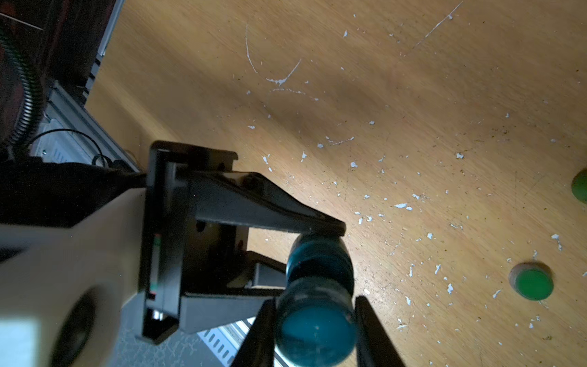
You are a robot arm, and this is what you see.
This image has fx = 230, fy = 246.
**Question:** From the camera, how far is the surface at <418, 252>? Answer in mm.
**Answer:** It's 269 mm away.

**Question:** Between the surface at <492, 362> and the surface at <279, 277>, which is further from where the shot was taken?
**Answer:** The surface at <492, 362> is deeper.

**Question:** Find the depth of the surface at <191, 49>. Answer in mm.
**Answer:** The depth is 361 mm.

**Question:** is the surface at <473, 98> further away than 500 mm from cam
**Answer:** Nope

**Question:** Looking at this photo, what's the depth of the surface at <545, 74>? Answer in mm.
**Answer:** That's 211 mm.

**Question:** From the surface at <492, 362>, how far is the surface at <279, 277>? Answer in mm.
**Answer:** It comes to 288 mm.

